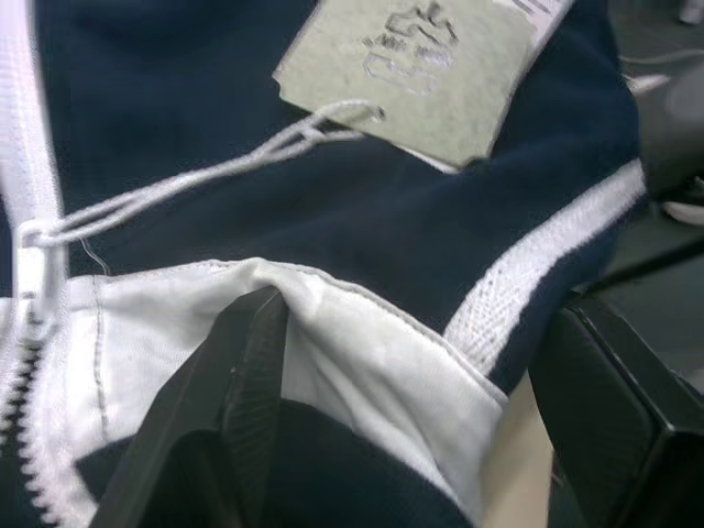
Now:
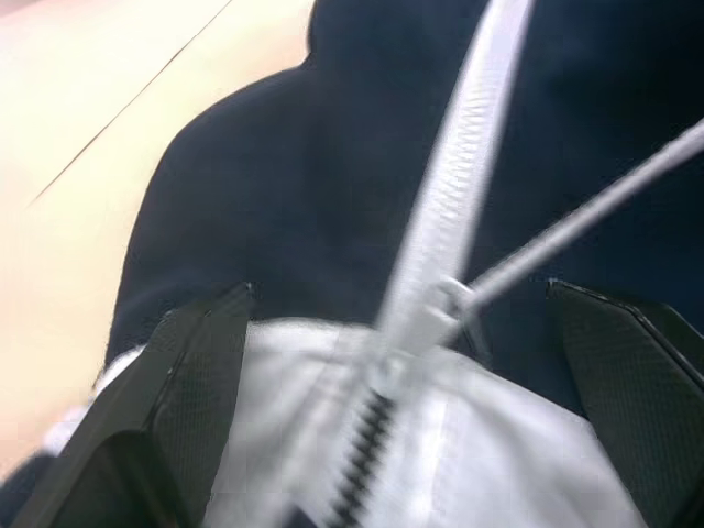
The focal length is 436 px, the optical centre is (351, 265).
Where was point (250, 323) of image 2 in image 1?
out of view
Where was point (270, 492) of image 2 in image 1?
out of view
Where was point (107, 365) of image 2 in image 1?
out of view
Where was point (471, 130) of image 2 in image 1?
out of view
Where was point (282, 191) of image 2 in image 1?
out of view
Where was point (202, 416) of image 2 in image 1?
on the gripper
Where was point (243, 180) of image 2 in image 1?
out of view
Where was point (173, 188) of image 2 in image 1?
out of view
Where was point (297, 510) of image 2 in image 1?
out of view
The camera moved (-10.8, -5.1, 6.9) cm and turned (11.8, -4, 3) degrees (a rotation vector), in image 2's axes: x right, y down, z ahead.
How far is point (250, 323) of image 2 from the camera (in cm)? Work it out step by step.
In image 1: out of view, so can't triangulate
Depth ~ 9.8 cm
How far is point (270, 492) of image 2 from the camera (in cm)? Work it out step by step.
In image 1: out of view, so can't triangulate
Depth ~ 8.1 cm
